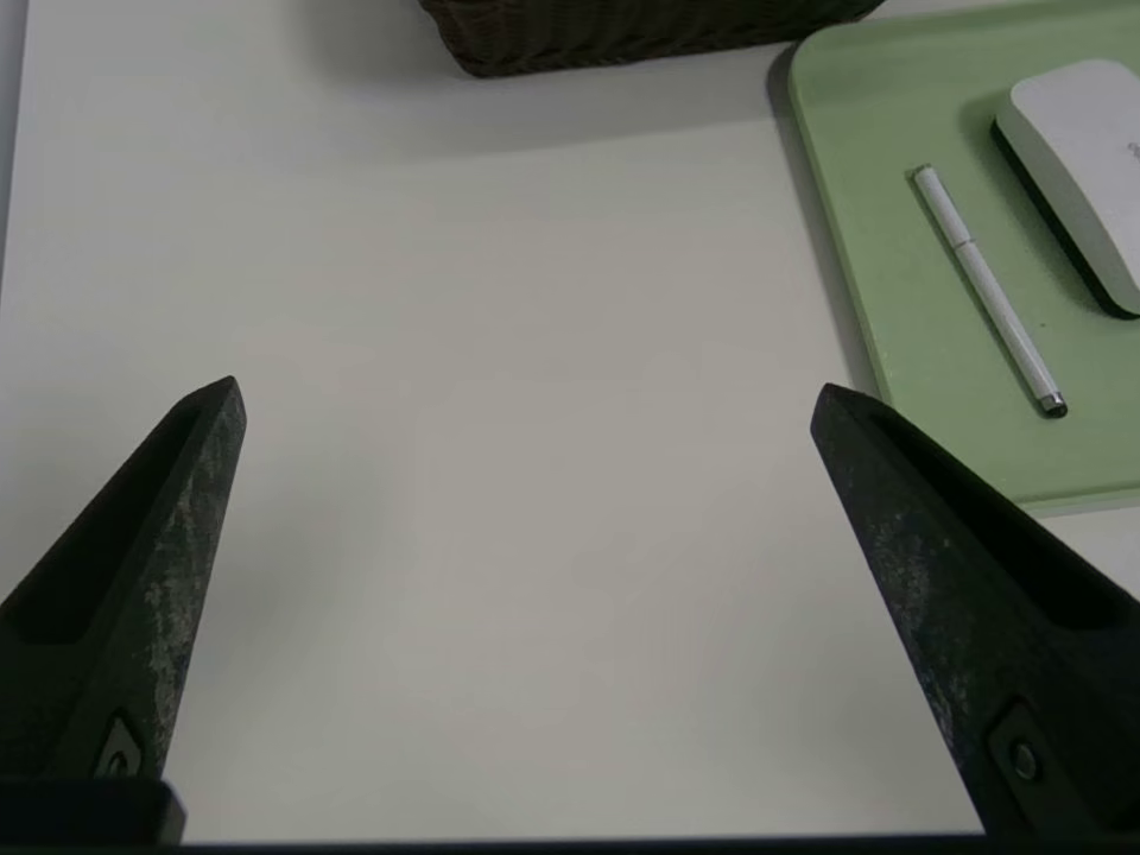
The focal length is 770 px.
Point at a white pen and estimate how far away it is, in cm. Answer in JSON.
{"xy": [977, 271], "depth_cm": 35.9}
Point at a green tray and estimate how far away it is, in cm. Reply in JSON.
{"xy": [904, 81], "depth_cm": 40.1}
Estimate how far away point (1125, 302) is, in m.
0.342
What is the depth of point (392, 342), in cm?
37.3
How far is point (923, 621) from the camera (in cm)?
9.5
